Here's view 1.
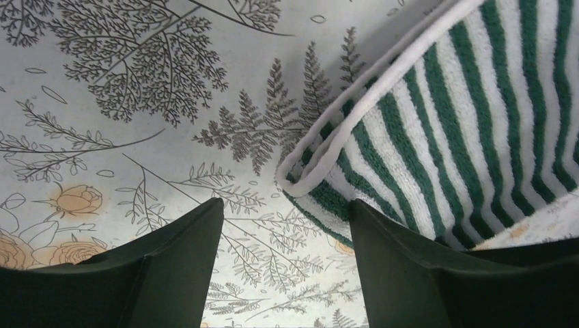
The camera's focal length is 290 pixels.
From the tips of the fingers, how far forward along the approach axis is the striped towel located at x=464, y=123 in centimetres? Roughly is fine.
4 centimeters.
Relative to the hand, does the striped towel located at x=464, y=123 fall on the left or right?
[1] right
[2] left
1
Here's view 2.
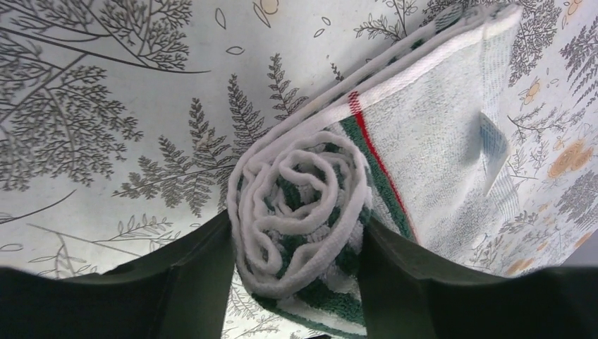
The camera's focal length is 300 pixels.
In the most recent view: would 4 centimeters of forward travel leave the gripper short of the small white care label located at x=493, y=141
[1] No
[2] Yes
2
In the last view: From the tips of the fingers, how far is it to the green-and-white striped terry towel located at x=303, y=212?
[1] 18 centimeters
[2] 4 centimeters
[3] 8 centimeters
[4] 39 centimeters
2
